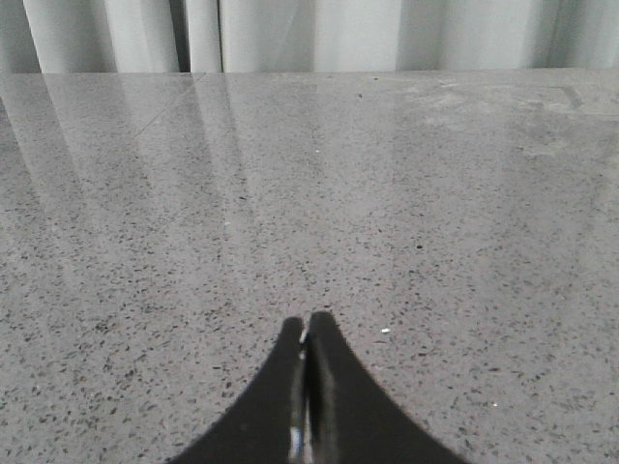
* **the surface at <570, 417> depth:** 0.175 m
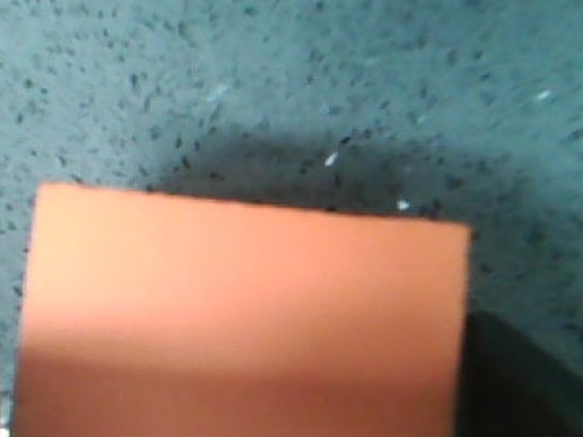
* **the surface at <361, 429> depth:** 0.110 m
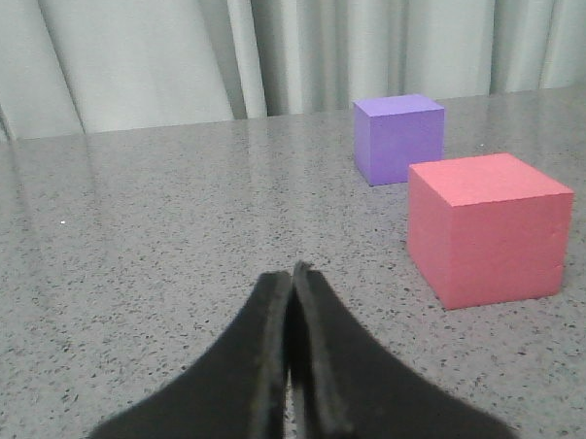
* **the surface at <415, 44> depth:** 0.636 m
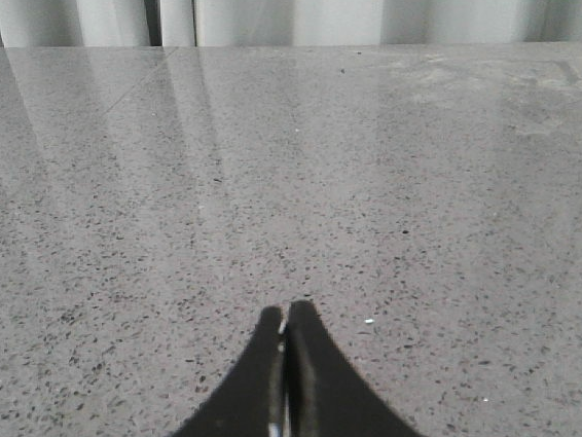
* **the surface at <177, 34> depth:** 0.631 m
